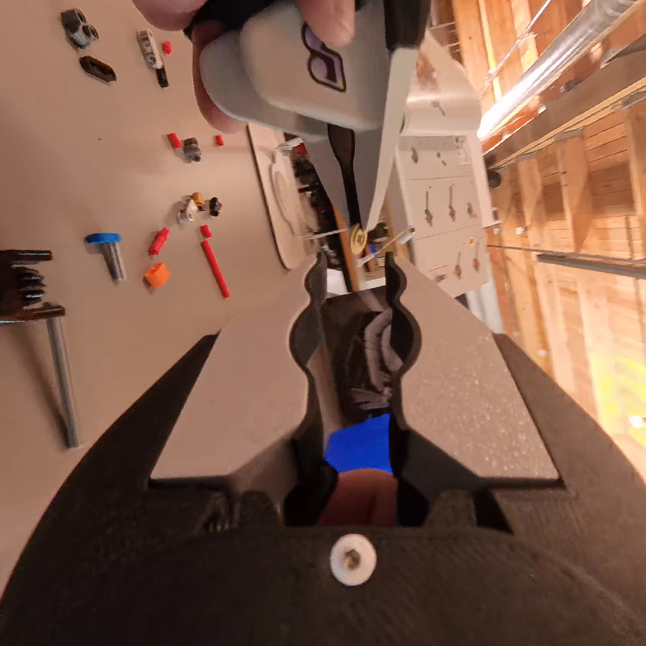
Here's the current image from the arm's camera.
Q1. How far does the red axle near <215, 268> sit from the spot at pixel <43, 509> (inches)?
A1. 7.4 inches

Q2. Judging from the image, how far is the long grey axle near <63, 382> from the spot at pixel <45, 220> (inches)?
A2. 2.6 inches

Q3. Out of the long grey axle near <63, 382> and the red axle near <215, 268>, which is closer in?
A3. the long grey axle

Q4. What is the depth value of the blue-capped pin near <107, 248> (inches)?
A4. 7.5 inches

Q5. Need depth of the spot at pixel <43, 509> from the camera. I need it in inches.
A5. 5.6 inches

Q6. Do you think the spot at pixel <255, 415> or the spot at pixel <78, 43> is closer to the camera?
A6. the spot at pixel <255, 415>

